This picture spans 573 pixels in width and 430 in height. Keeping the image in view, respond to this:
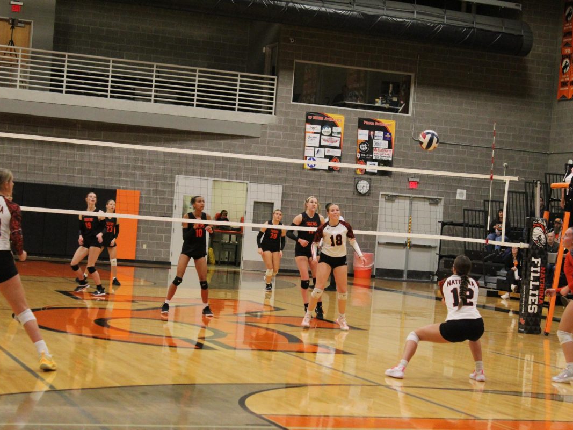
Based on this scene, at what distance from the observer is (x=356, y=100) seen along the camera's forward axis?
69.2ft

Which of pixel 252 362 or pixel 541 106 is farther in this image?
pixel 541 106

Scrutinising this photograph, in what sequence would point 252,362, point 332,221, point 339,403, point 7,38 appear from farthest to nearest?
1. point 7,38
2. point 332,221
3. point 252,362
4. point 339,403

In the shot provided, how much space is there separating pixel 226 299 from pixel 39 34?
1140cm

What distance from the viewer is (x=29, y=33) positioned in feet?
66.3

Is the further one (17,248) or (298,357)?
(298,357)

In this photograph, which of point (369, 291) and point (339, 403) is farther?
point (369, 291)

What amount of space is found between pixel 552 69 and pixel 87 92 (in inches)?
558

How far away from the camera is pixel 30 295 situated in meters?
11.4

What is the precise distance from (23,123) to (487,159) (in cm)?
1354

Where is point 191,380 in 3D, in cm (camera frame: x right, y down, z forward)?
(-84, 147, 633)

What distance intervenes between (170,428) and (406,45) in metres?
18.4

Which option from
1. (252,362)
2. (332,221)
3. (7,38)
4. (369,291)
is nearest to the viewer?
(252,362)

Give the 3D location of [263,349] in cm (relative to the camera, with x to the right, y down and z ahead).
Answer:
(-26, 154, 818)

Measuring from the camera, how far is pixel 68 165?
19496 mm

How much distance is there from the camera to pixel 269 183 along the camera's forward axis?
800 inches

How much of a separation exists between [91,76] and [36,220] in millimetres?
4217

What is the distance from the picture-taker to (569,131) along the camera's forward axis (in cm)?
2162

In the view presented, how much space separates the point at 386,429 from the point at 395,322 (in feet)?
21.6

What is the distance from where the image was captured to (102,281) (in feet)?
48.2

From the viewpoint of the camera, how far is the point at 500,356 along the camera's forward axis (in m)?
9.10

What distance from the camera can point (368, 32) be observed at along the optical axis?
62.9ft

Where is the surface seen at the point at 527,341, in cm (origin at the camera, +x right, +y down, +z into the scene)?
(365, 190, 1071)
